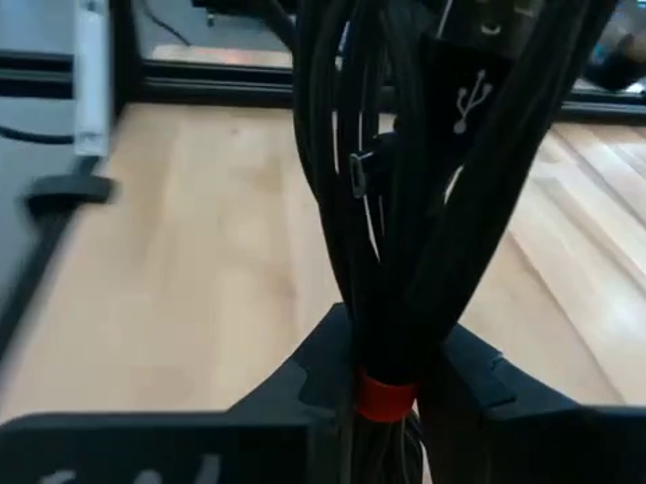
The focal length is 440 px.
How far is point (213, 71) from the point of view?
0.496 meters

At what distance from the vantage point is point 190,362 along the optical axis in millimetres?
238

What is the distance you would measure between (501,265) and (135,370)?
254mm

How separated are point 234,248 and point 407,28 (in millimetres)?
256

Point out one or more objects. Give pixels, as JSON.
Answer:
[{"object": "bundled USB-C cable", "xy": [407, 202]}]

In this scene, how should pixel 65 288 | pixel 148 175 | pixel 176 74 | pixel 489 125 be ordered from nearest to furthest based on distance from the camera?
pixel 489 125, pixel 65 288, pixel 148 175, pixel 176 74

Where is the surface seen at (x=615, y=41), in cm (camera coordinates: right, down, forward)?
(11.4, -7.8, 16.3)

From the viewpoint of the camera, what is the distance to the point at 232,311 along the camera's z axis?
267 mm

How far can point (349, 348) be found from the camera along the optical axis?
8.0cm

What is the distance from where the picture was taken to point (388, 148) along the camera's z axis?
7.6 centimetres

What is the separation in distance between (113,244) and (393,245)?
273 mm

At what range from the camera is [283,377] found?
6.7 cm

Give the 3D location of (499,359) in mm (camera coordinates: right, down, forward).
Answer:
(30, 20, 72)

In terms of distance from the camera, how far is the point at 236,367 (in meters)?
0.238

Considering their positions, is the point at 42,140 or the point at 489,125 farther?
the point at 42,140

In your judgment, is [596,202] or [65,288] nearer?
[65,288]

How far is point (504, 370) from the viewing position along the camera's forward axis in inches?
2.68

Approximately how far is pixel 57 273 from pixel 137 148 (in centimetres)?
15.6
